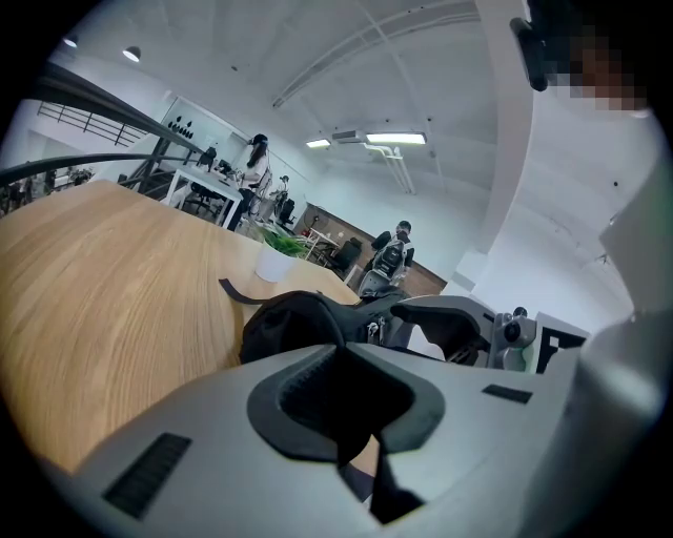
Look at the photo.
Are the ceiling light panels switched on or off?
Switched on
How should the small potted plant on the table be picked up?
It should be grasped gently by its pot and kept upright, without squeezing the leaves.
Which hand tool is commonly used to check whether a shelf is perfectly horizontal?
A spirit level
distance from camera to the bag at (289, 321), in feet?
around 0.5ft
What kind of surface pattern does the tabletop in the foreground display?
The tabletop displays a light brown wood-grain pattern.
